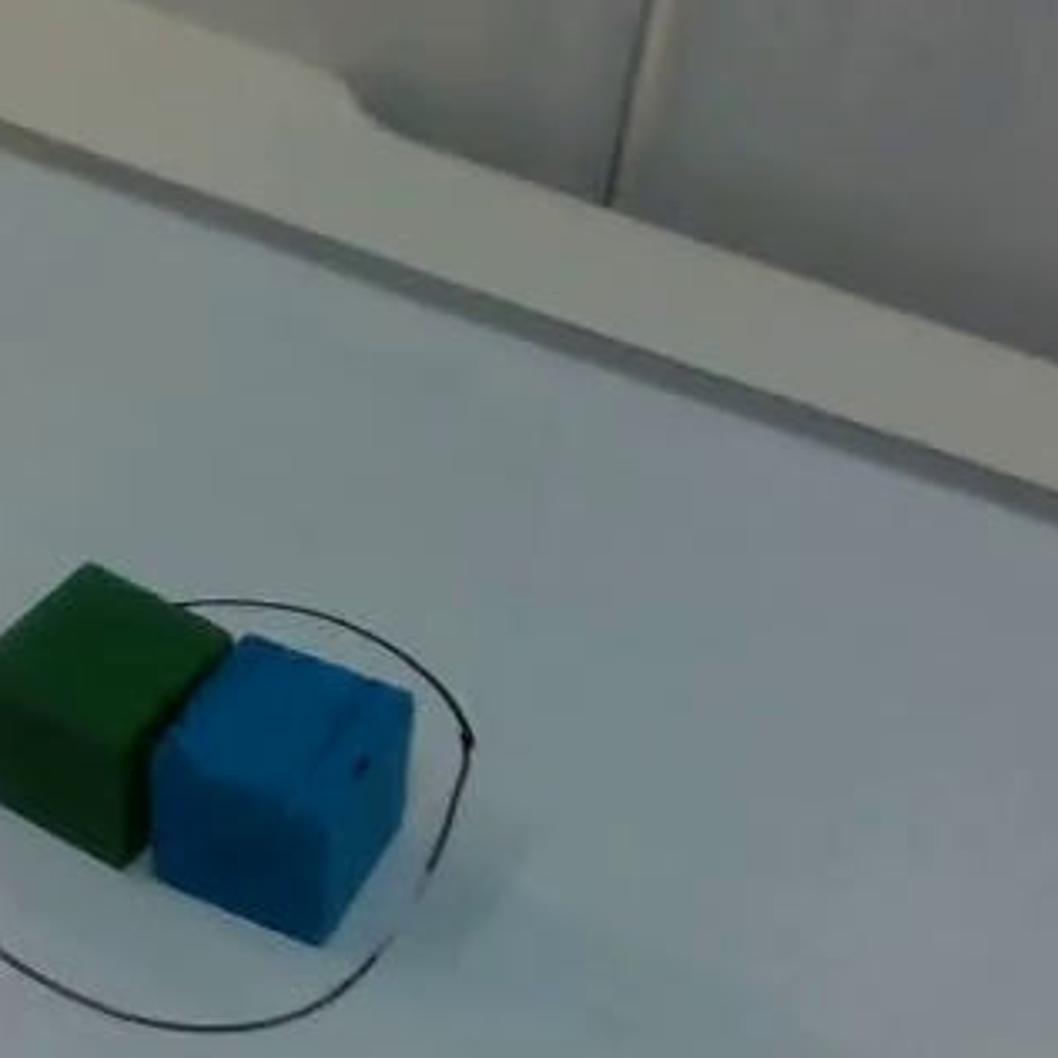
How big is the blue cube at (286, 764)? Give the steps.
Real span ≈ 6.7 cm
Edges: (229, 908), (327, 663)
Span in pixels = √((327 - 229)² + (908 - 663)²) = 264 px
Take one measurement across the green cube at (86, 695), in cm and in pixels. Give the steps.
Real span ≈ 6.5 cm
Edges: (27, 815), (139, 591)
Span in pixels = √((139 - 27)² + (815 - 591)²) = 250 px
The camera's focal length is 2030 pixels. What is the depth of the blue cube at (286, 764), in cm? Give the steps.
Depth = focal length · real span / span in pixels = 2030 · 6.7 / 264 = 51.5 cm
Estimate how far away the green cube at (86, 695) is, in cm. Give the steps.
Depth = focal length · real span / span in pixels = 2030 · 6.5 / 250 = 52.8 cm
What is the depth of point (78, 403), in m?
0.675
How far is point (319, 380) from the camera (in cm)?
68.8
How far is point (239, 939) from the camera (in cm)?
51.6
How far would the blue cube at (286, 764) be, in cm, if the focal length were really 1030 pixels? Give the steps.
Depth = focal length · real span / span in pixels = 1030 · 6.7 / 264 = 26.1 cm
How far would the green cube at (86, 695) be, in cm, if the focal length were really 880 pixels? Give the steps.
Depth = focal length · real span / span in pixels = 880 · 6.5 / 250 = 22.9 cm
